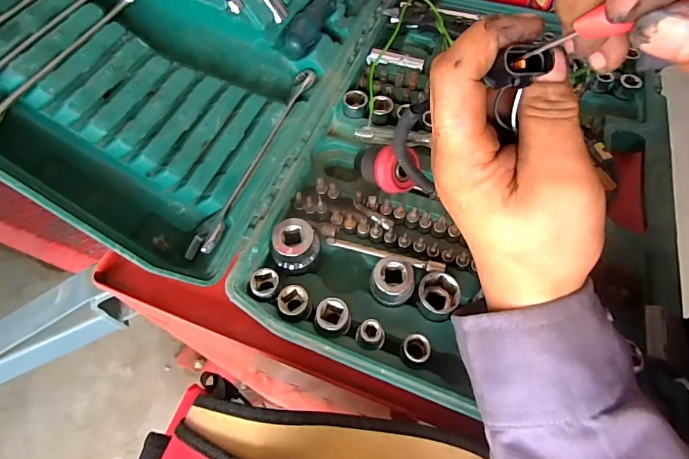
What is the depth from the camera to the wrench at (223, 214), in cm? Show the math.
Opposite edges: (310, 70), (200, 253)
Physical span across the line of sight ≈ 19.8 cm
Apparent span = √((310 - 200)² + (253 - 70)²) = 214 px
Focal length ≈ 400 px
Depth = focal length × physical span / apparent span = 400 × 19.8 / 214 = 37.0 cm
